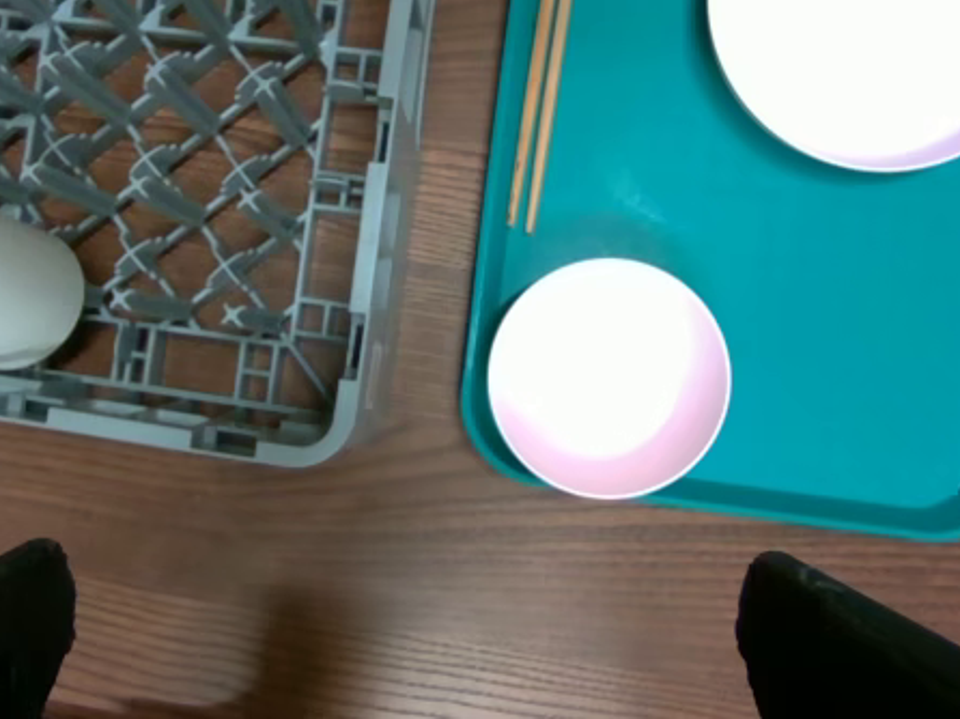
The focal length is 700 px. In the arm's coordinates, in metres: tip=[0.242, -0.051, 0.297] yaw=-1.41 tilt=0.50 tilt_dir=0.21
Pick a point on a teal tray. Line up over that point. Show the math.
Teal tray: pixel (868, 276)
Where the gripper would land: (420, 414)
Gap right in the picture ~ 0.250 m
Gap up in the picture ~ 0.079 m
Picture right, in the arm's axes = (cos(yaw), sin(yaw)) = (cos(-1.41), sin(-1.41)) = (0.160, -0.987)
Picture up, in the arm's axes = (-sin(yaw), cos(yaw)) = (0.987, 0.160)
Move = gap right * picture right + gap up * picture up = 0.250 * (0.160, -0.987) + 0.079 * (0.987, 0.160) = (0.118, -0.234) m
Target = tip + move = (0.242, -0.051) + (0.118, -0.234) = (0.360, -0.285) m
Length of the move = sqrt(0.118**2 + (-0.234)**2) = 0.262 m
Lined up before the move (within 0.02 m)? 0.262 >= 0.02, so no
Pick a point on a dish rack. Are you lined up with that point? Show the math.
Dish rack: pixel (207, 201)
Where the gripper would land: (420, 414)
Gap right in the picture ~ -0.123 m
Gap up in the picture ~ 0.121 m
Picture right, in the arm's axes = (cos(yaw), sin(yaw)) = (cos(-1.41), sin(-1.41)) = (0.160, -0.987)
Picture up, in the arm's axes = (-sin(yaw), cos(yaw)) = (0.987, 0.160)
Move = gap right * picture right + gap up * picture up = -0.123 * (0.160, -0.987) + 0.121 * (0.987, 0.160) = (0.100, 0.141) m
Target = tip + move = (0.242, -0.051) + (0.100, 0.141) = (0.342, 0.090) m
Length of the move = sqrt(0.100**2 + 0.141**2) = 0.173 m
Lined up (within 0.02 m)? 0.173 >= 0.02, so no
